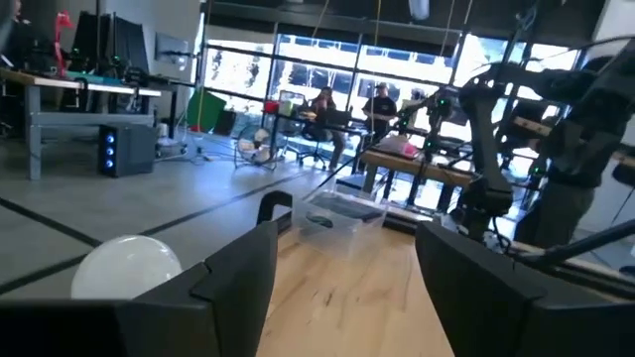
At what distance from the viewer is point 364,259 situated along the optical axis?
582 millimetres

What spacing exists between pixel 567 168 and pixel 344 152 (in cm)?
353.0

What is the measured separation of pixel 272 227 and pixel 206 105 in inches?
181.04

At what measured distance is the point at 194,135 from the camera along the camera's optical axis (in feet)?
14.530

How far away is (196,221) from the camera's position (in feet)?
8.329

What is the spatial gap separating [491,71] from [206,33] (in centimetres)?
503.2

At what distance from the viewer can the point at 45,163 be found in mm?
3202

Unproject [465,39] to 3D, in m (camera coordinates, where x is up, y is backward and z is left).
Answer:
(1.669, -3.735, -1.711)

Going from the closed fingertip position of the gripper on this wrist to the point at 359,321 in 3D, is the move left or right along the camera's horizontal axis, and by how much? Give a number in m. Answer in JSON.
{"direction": "right", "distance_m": 0.041}

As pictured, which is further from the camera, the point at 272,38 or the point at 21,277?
the point at 272,38

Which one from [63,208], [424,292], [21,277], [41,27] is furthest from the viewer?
[41,27]

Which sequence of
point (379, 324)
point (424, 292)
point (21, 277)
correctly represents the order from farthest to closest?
point (21, 277)
point (424, 292)
point (379, 324)

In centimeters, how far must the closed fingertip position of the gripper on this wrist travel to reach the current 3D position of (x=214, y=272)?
5.2

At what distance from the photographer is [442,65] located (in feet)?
12.728

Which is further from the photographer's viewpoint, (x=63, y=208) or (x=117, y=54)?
(x=117, y=54)

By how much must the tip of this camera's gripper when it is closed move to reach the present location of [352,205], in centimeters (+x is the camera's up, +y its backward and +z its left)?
(-3.3, -59.0, -6.2)

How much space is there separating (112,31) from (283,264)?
4.204 m

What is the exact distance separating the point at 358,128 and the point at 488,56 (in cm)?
170.1

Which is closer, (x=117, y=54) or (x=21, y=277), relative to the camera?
(x=21, y=277)

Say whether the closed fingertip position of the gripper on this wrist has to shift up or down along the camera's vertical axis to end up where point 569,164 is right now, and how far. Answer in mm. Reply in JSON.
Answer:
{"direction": "up", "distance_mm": 42}

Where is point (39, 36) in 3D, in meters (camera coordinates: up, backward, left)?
(1.457, -3.190, 2.806)

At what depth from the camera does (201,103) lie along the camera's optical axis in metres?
4.316

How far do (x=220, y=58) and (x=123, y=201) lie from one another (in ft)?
9.239

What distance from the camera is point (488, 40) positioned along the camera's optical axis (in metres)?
3.661

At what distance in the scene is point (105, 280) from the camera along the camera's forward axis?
0.585ft

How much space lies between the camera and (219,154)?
14.512ft

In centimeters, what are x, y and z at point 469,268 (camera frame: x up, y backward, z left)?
(-2.0, -7.5, -3.5)
